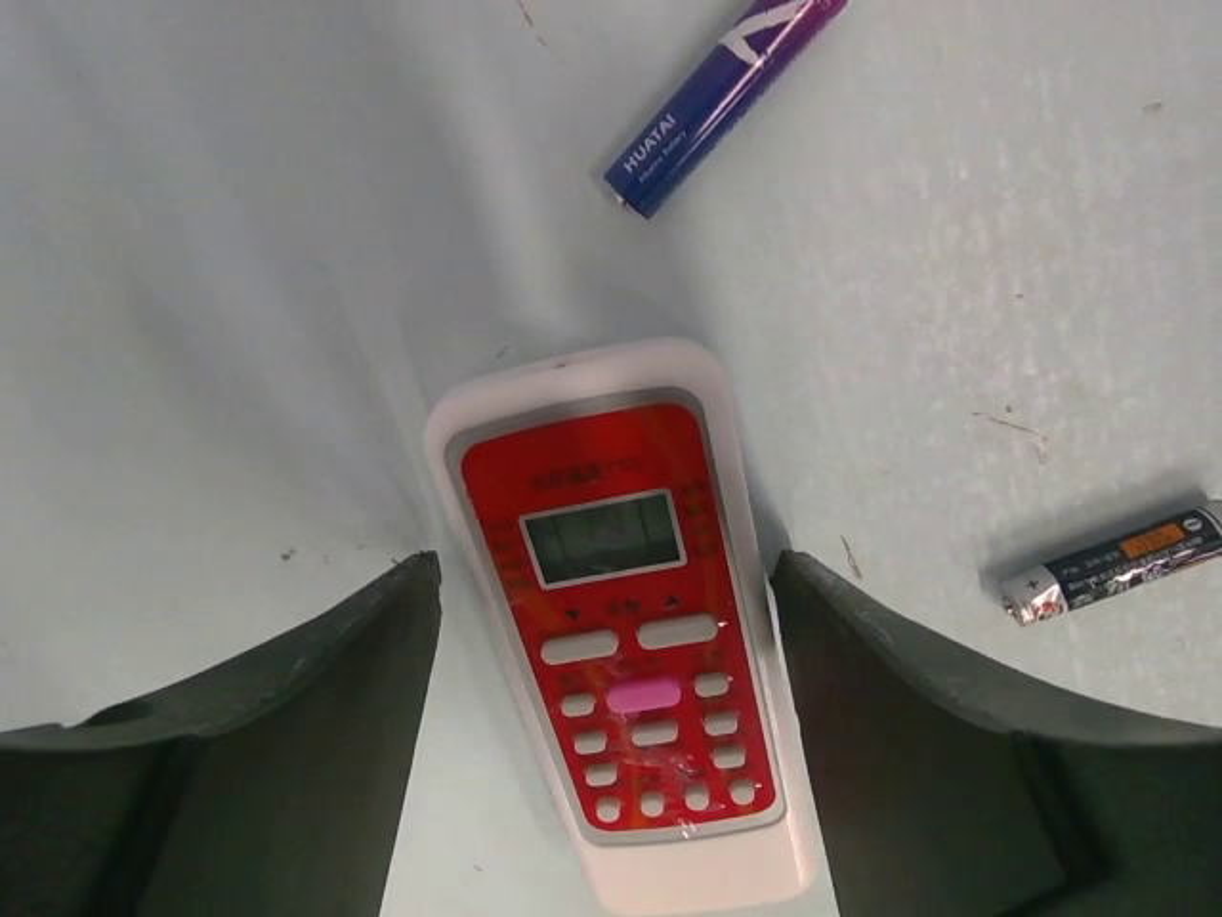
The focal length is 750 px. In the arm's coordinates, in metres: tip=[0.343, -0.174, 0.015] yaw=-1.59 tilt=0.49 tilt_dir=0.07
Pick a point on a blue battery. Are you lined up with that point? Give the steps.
Blue battery: pixel (774, 29)
Where the gripper would land: (608, 553)
Gap right in the picture ≈ 0.025 m
Gap up in the picture ≈ 0.091 m
Picture right, in the arm's axes = (cos(yaw), sin(yaw)) = (cos(-1.59), sin(-1.59)) = (-0.019, -1.000)
Picture up, in the arm's axes = (-sin(yaw), cos(yaw)) = (1.000, -0.019)
Move = gap right · picture right + gap up · picture up = 0.025 · (-0.019, -1.000) + 0.091 · (1.000, -0.019) = (0.091, -0.027) m
New position = tip + move = (0.343, -0.174) + (0.091, -0.027) = (0.434, -0.201) m
Length of the move = √(0.091² + (-0.027)²) = 0.095 m
Lined up (within 0.02 m)? 0.095 ≥ 0.02, so no
